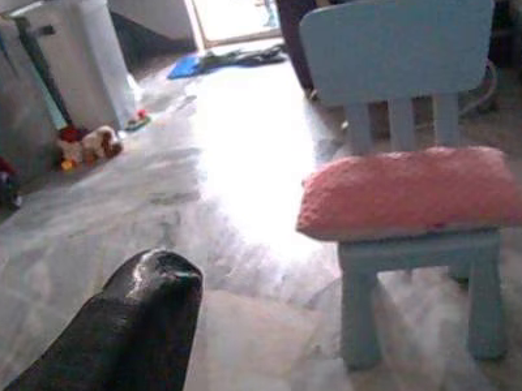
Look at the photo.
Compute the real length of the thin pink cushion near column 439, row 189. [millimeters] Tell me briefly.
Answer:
Around 383 mm, longest side.
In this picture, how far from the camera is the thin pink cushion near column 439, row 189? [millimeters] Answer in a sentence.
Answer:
I'd estimate 942 mm.
